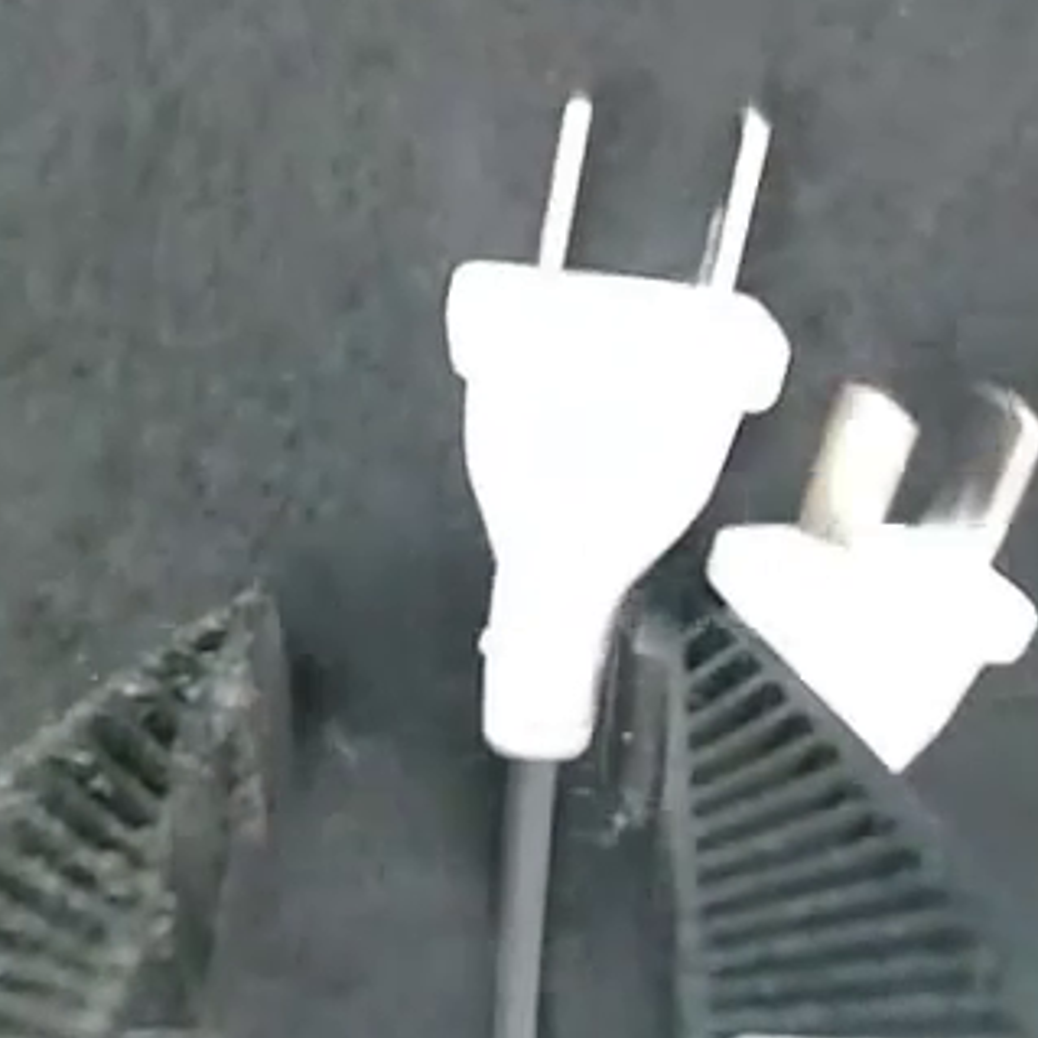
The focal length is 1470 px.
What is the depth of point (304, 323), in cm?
11.5
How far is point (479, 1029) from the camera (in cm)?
13.8
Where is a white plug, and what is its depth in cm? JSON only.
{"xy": [886, 616], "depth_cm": 11.6}
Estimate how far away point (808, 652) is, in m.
0.12
